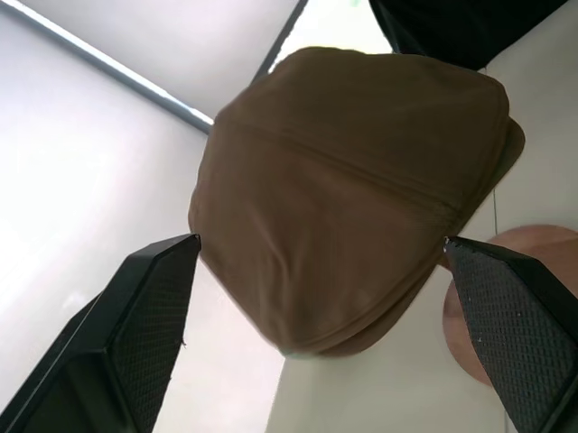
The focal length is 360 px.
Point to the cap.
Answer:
(351,198)

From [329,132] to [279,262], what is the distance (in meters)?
0.074

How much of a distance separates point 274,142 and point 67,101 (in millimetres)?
850

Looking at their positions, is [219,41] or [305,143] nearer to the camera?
[305,143]

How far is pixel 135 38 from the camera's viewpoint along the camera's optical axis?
0.972m

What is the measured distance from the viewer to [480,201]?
150 mm

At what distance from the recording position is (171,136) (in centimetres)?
97.2

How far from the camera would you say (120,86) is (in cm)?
95.3

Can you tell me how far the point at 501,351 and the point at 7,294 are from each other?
0.741 metres

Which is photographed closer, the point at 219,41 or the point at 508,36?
the point at 508,36

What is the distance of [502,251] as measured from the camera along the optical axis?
8.7 cm

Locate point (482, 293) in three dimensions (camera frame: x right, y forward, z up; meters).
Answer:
(0.047, 0.085, -0.018)

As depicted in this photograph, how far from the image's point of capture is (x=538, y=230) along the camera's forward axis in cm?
29.5

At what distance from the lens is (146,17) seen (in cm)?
94.0

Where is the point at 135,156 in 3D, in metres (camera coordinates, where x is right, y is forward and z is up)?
(-0.380, 0.874, 0.154)

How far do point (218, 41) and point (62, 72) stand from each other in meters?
0.400

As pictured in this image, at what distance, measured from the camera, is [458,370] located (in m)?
0.301

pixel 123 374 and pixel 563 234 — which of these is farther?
pixel 563 234
